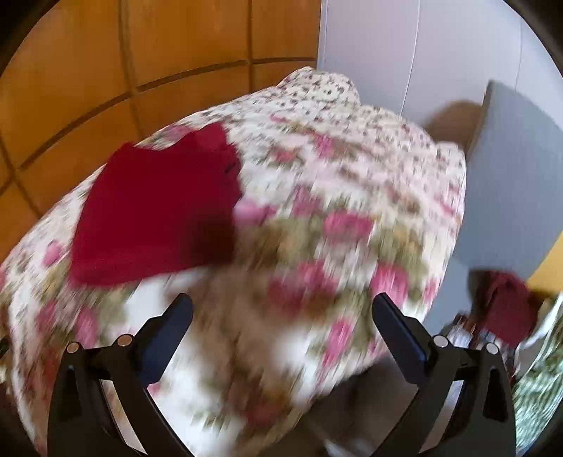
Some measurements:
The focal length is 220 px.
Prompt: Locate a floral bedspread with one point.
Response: <352, 197>

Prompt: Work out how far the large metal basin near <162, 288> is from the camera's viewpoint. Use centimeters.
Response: not in this picture

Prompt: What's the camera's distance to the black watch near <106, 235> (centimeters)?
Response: can't see any black watch

